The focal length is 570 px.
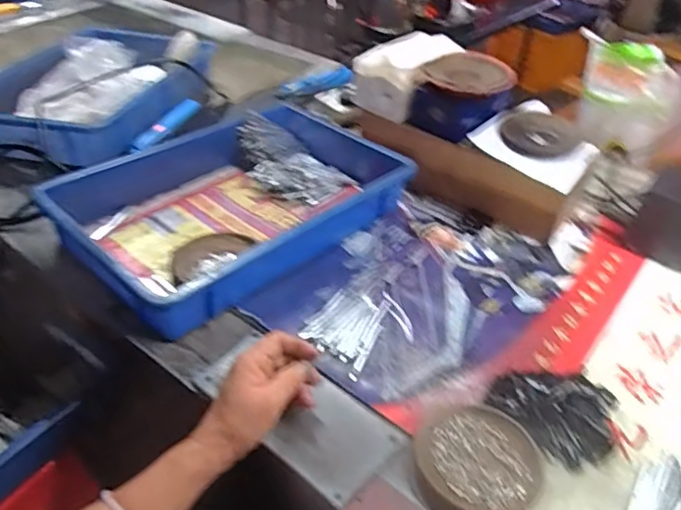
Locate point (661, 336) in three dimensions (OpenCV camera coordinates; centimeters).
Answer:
(37.9, 9.6, 68.0)

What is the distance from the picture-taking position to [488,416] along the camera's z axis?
0.562m

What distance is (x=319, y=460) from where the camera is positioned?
519 mm

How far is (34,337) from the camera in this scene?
74.4 cm

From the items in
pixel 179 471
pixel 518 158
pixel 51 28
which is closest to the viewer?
pixel 179 471

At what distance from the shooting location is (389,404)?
0.574 meters

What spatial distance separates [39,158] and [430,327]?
0.607 m

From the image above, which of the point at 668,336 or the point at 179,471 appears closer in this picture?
the point at 179,471

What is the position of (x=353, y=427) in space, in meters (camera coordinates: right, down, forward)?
(0.013, 0.164, 0.549)

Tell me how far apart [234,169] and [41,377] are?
1.281ft

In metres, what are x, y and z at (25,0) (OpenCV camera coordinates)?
(-0.748, -0.605, 1.365)

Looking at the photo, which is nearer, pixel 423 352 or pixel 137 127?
pixel 423 352

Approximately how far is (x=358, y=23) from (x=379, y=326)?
1321 millimetres

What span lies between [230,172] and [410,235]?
0.293 meters

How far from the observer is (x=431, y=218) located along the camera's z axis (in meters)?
0.839

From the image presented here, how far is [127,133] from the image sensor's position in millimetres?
849

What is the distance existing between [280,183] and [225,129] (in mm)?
118

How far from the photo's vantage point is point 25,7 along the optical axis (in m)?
1.322

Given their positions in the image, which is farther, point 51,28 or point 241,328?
point 51,28

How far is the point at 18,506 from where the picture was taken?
25.72 inches

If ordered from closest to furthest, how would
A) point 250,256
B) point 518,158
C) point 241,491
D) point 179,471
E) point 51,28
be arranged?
1. point 179,471
2. point 241,491
3. point 250,256
4. point 518,158
5. point 51,28

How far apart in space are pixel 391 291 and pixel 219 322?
21.2 centimetres

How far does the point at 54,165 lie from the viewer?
32.89 inches
